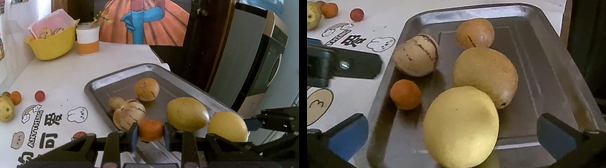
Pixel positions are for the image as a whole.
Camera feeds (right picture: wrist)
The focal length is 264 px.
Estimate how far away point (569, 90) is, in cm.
24.1
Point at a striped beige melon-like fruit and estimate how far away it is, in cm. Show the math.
Position in the image: (416, 55)
Endpoints: (397, 67), (438, 47)
Span in pixels = √((438 - 397)² + (67 - 47)²) = 46 px
Actual span ≈ 4.9 cm
Depth = focal length · actual span / span in pixels = 264 · 4.9 / 46 = 28.1 cm
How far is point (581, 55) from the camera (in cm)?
92.4
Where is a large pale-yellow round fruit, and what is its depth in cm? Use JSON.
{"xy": [461, 133], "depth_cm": 16.4}
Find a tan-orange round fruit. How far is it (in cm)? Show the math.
Position in the image: (475, 33)
Endpoints: (456, 35), (494, 32)
Span in pixels = √((494 - 456)² + (35 - 32)²) = 38 px
Actual span ≈ 4.6 cm
Depth = focal length · actual span / span in pixels = 264 · 4.6 / 38 = 32.0 cm
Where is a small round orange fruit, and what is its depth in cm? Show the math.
Position in the image: (406, 94)
Endpoints: (389, 95), (421, 95)
Span in pixels = 421 - 389 = 32 px
Actual span ≈ 3.0 cm
Depth = focal length · actual span / span in pixels = 264 · 3.0 / 32 = 24.8 cm
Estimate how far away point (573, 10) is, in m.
0.850
